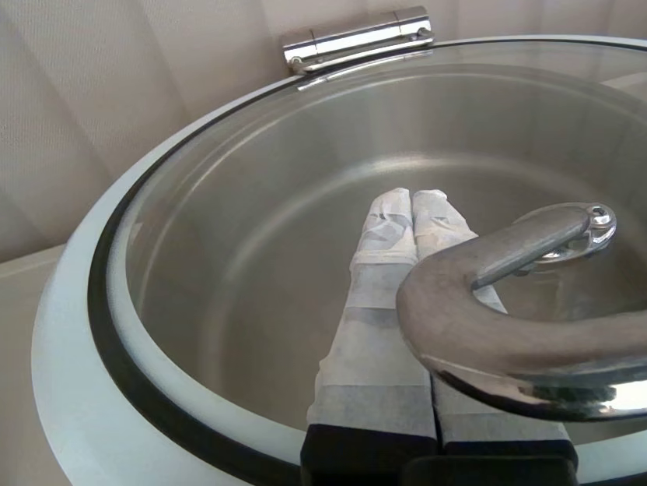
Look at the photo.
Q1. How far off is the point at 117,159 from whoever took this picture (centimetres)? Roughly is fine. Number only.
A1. 43

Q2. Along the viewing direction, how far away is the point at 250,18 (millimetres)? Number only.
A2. 377

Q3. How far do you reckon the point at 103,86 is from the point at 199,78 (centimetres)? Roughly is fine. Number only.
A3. 7

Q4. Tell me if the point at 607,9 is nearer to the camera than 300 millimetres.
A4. No

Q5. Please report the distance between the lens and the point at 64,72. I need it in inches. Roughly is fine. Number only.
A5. 15

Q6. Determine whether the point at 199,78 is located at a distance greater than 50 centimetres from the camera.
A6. No

